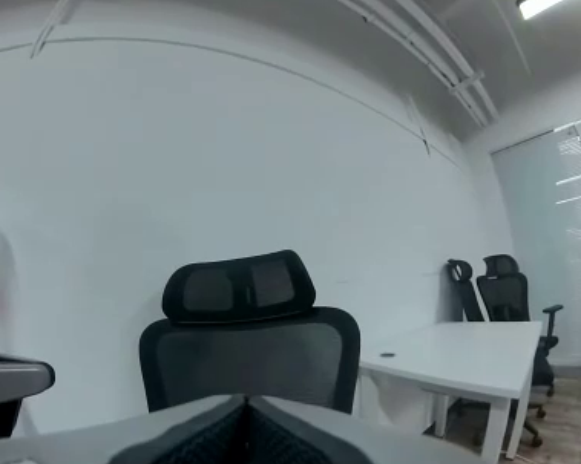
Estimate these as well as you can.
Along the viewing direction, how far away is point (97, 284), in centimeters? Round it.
48 cm.

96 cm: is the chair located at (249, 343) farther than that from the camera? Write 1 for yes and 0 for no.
0

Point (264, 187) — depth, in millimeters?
878 mm.

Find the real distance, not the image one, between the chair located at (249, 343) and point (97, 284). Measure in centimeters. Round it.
45 cm.

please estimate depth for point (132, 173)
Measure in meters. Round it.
0.62 m.

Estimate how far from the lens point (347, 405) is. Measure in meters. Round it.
0.40 m.

